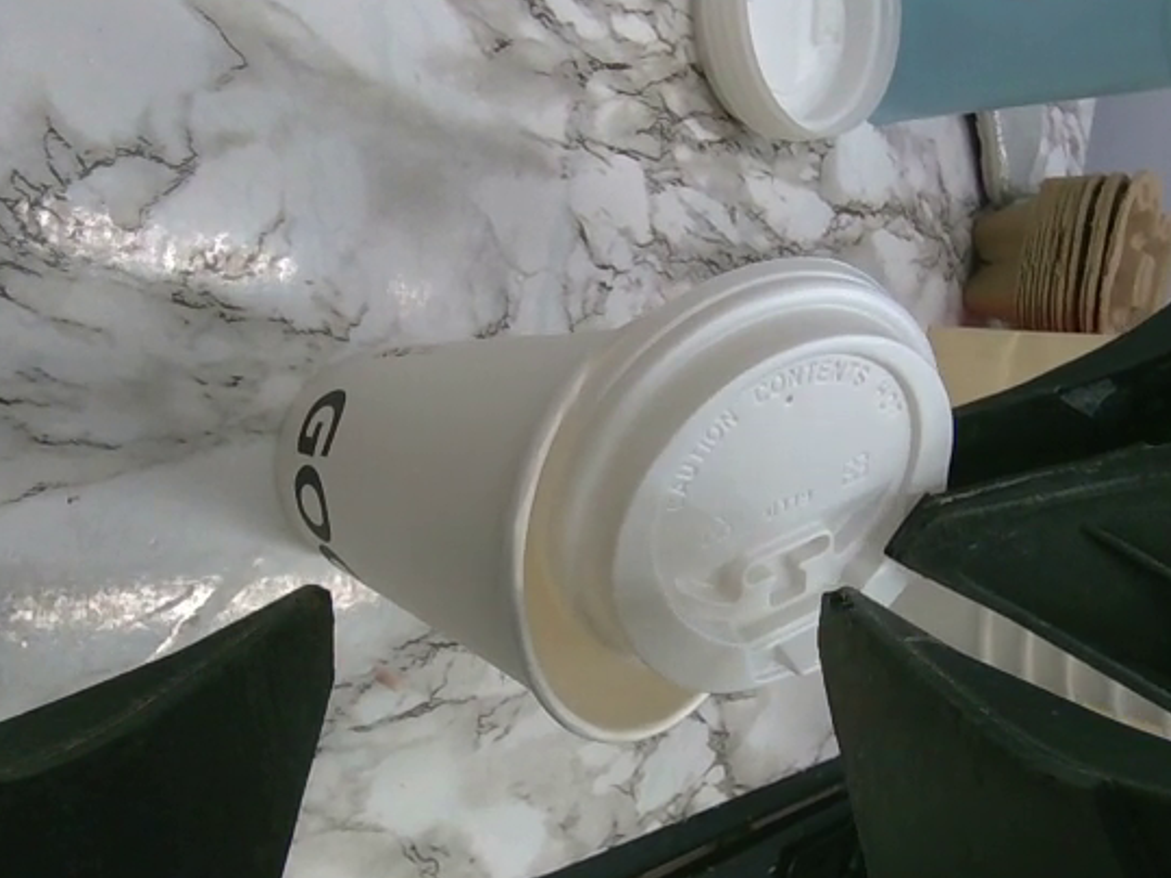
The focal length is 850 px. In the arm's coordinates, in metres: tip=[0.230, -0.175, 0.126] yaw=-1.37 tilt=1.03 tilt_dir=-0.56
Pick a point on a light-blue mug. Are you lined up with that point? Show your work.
Light-blue mug: at (1100, 31)
Where the gripper would land if it went straight down: (562, 602)
Offset right in the image: about 0.298 m
Offset up in the image: about 0.160 m
Image right, in the arm's axes = (cos(yaw), sin(yaw)) = (cos(-1.37), sin(-1.37)) = (0.199, -0.980)
Image up, in the arm's axes = (-sin(yaw), cos(yaw)) = (0.980, 0.199)
Move = offset right * image right + offset up * image up = 0.298 * (0.199, -0.980) + 0.160 * (0.980, 0.199) = (0.216, -0.260) m
Goal = tip + move = (0.230, -0.175) + (0.216, -0.260) = (0.446, -0.435) m
Distance to move = sqrt(0.216^2 + (-0.260)^2) = 0.338 m
Lined up (within 0.02 m)? 0.338 >= 0.02, so no
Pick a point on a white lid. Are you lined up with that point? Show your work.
White lid: at (796, 42)
Where the gripper would land if it went straight down: (562, 602)
Offset right in the image: about 0.214 m
Offset up in the image: about 0.155 m
Image right, in the arm's axes = (cos(yaw), sin(yaw)) = (cos(-1.37), sin(-1.37)) = (0.199, -0.980)
Image up, in the arm's axes = (-sin(yaw), cos(yaw)) = (0.980, 0.199)
Move = offset right * image right + offset up * image up = 0.214 * (0.199, -0.980) + 0.155 * (0.980, 0.199) = (0.194, -0.179) m
Goal = tip + move = (0.230, -0.175) + (0.194, -0.179) = (0.424, -0.354) m
Distance to move = sqrt(0.194^2 + (-0.179)^2) = 0.264 m
Lined up (within 0.02 m)? 0.264 >= 0.02, so no
